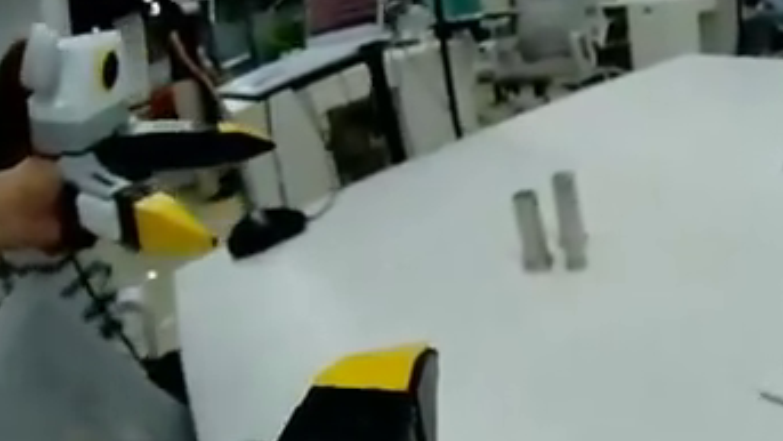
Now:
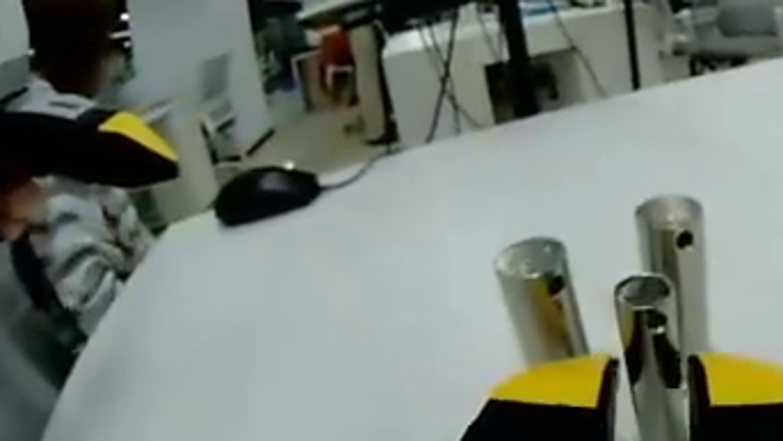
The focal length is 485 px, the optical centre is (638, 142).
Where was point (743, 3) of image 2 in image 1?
[540, 29]
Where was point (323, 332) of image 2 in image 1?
[391, 278]
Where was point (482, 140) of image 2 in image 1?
[401, 172]
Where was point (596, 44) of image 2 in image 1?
[416, 80]
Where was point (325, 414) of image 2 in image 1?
[426, 301]
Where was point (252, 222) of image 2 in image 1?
[264, 249]
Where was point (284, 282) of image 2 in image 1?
[337, 268]
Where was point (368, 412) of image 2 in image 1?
[448, 292]
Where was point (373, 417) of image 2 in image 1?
[452, 293]
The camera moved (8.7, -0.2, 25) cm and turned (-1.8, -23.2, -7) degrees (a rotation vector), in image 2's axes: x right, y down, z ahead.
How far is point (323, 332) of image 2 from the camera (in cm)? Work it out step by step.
In image 1: (391, 278)
Lens distortion: too large to triangulate
Estimated depth ≈ 18.0 cm
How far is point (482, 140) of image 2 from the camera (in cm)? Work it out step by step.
In image 1: (401, 172)
Lens distortion: too large to triangulate
Estimated depth ≈ 44.1 cm
